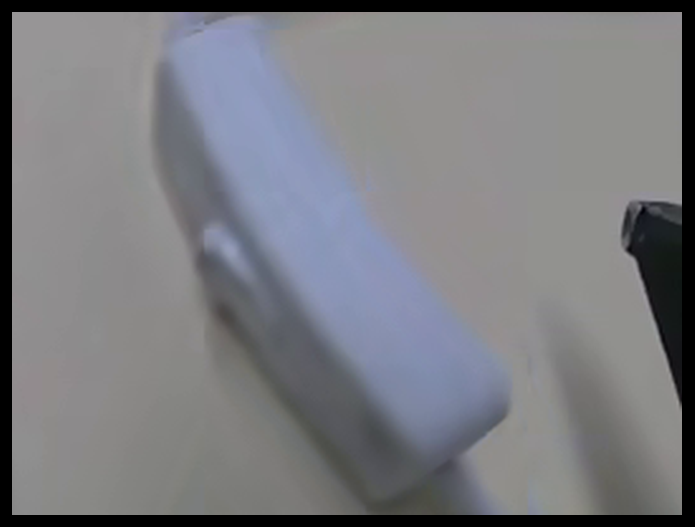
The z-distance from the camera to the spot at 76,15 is 0.144 m.
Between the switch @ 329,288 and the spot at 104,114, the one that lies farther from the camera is the spot at 104,114.
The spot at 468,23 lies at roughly 0.164 m from the camera.
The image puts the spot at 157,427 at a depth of 0.122 m.
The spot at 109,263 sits 0.129 m from the camera.
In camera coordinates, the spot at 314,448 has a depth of 0.126 m.
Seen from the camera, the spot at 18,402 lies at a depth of 0.118 m.
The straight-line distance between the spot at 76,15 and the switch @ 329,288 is 0.065 m.
